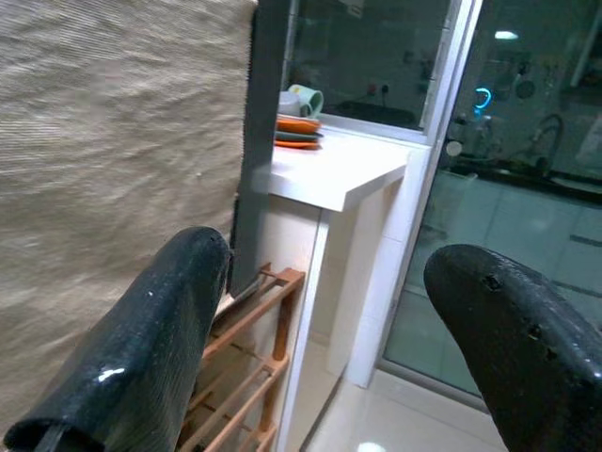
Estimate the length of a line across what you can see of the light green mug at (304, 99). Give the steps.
Physical span ≈ 6.6 cm
Endpoints: (301, 112), (308, 87)
Span in the image = √((308 - 301)² + (112 - 87)²) = 26 px
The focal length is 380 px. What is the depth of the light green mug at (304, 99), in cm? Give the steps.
Distance from the camera = focal length · physical span / span in the image = 380 · 6.6 / 26 = 96.5 cm
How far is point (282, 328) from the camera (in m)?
0.66
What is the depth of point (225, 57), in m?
0.34
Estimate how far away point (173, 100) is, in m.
0.30
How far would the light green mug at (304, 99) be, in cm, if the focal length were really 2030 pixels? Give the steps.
Distance from the camera = focal length · physical span / span in the image = 2030 · 6.6 / 26 = 515.3 cm
